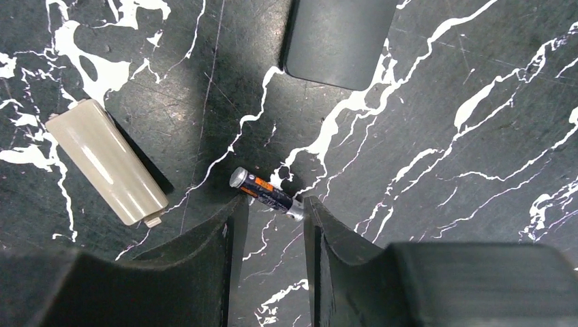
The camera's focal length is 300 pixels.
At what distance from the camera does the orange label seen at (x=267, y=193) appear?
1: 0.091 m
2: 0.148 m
2
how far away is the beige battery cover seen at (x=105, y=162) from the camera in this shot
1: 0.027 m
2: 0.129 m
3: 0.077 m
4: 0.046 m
2
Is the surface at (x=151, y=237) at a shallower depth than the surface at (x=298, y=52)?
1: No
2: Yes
1
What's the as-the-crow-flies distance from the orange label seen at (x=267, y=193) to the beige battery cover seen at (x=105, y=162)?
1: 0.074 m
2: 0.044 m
1
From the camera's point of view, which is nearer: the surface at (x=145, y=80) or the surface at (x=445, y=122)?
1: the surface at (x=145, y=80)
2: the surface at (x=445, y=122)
1
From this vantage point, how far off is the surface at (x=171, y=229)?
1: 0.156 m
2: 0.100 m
1
